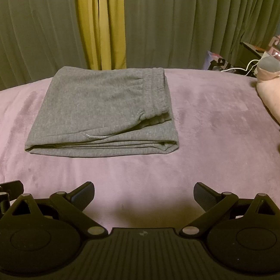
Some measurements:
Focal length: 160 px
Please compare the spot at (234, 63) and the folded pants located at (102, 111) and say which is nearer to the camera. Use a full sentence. Of the spot at (234, 63) and the folded pants located at (102, 111), the shallower in depth is the folded pants located at (102, 111).
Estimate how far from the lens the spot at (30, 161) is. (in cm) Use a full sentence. Looking through the camera, the spot at (30, 161) is about 30 cm away.
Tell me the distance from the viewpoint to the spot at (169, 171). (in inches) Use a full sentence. Looking through the camera, the spot at (169, 171) is about 12 in away.
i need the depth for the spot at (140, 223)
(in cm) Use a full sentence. In this image, the depth of the spot at (140, 223) is roughly 24 cm.
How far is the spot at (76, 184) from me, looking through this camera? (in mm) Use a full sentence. The range from the camera to the spot at (76, 184) is 276 mm.
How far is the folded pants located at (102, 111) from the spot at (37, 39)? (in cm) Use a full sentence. A string stretched from the folded pants located at (102, 111) to the spot at (37, 39) would measure 111 cm.
